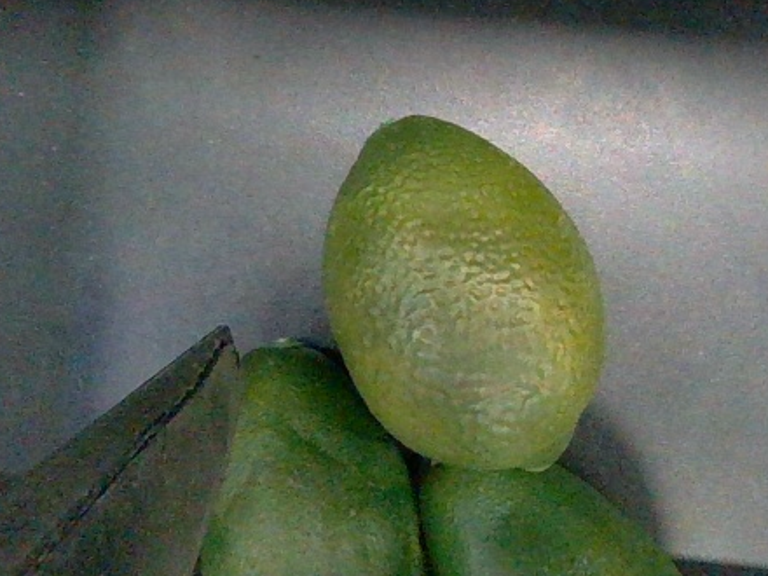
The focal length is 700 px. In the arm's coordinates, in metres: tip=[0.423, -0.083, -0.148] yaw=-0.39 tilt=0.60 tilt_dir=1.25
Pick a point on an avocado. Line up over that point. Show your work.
Avocado: at (463, 288)
Where the gripper would land: (502, 317)
Offset right in the image: about -0.008 m
Offset up in the image: about 0.006 m
Image right, in the arm's axes = (cos(yaw), sin(yaw)) = (cos(-0.39), sin(-0.39)) = (0.925, -0.380)
Image up, in the arm's axes = (-sin(yaw), cos(yaw)) = (0.380, 0.925)
Move = offset right * image right + offset up * image up = -0.008 * (0.925, -0.380) + 0.006 * (0.380, 0.925) = (-0.005, 0.009) m
Target = tip + move = (0.423, -0.083) + (-0.005, 0.009) = (0.418, -0.074) m
Length of the move = sqrt((-0.005)^2 + 0.009^2) = 0.010 m
Lined up before the move (within 0.02 m)? 0.010 < 0.02, so yes
